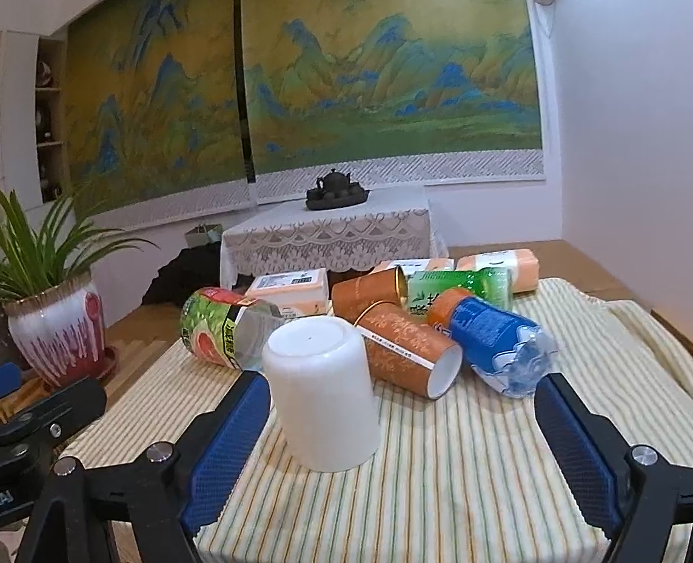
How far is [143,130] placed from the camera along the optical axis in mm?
1874

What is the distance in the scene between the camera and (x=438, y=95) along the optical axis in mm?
1597

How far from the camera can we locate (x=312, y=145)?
178.0 cm

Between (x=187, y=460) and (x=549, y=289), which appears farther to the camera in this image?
(x=549, y=289)

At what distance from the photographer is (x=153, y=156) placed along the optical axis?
75.36 inches

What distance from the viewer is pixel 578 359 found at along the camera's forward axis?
31.4 cm

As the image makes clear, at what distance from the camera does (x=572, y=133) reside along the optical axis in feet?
4.571

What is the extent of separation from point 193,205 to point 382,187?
1065 mm

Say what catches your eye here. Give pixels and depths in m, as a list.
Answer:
- striped cloth (459, 488): 0.214 m

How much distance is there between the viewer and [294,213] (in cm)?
143.0

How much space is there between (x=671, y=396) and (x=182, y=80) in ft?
7.553

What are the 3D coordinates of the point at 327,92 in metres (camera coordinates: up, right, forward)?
(0.923, -0.117, 1.675)

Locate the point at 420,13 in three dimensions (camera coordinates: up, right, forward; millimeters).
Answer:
(1310, 312, 1457)

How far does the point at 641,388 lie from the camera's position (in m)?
0.249

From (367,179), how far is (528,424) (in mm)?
1664

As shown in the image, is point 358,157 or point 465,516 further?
point 358,157

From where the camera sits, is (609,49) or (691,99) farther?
(609,49)

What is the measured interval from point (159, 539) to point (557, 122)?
78.77 inches
